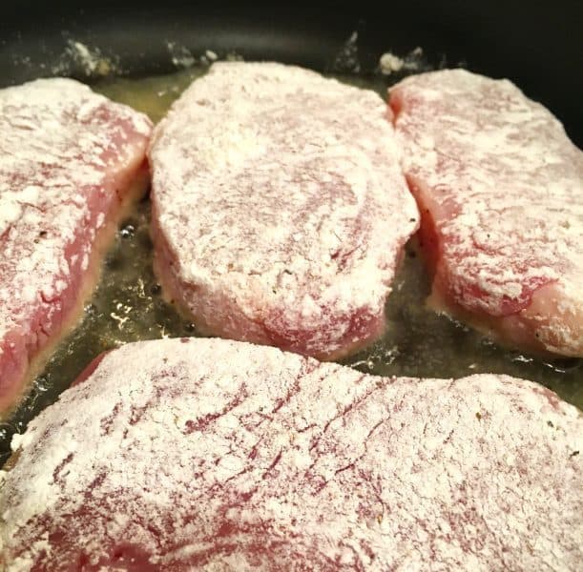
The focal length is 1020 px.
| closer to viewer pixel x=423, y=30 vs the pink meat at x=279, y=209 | pink meat at x=279, y=209 |
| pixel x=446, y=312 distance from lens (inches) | 12.6 |
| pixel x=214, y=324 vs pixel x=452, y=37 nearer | pixel x=214, y=324 |
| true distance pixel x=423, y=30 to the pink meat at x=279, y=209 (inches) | 4.9 |
